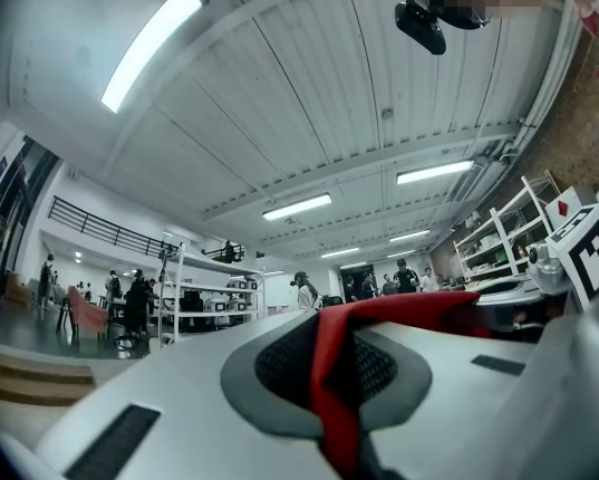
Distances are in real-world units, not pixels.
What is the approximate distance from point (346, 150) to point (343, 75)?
3.297ft

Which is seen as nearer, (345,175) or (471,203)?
(345,175)

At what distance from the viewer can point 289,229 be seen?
4.444m

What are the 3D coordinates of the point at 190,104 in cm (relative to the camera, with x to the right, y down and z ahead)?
(-117.9, -136.1, 130.9)

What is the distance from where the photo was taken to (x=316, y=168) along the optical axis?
2.378 metres

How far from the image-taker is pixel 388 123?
5.317 ft

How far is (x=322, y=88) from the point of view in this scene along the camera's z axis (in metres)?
1.285

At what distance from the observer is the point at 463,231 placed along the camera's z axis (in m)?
3.749

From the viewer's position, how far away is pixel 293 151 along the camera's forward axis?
206.5 centimetres

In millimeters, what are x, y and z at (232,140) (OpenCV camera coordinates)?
(-842, -1195, 1823)

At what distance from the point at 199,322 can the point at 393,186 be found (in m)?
4.597

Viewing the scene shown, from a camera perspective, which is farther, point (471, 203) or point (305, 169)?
point (471, 203)

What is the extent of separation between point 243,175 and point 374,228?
3.726 m

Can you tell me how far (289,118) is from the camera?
1.616 metres

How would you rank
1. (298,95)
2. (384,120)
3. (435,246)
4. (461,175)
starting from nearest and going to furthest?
(298,95) → (384,120) → (461,175) → (435,246)

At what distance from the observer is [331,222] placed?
4.219 meters

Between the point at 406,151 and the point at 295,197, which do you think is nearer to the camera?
the point at 406,151

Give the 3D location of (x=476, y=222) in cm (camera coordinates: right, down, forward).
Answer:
(409.0, -33.4, 268.7)

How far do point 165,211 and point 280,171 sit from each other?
219.4cm

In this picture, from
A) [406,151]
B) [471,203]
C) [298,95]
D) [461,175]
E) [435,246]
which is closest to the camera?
[298,95]

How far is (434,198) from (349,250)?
9.359 ft

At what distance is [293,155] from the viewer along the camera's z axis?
7.010ft

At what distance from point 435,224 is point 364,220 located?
108.18 inches
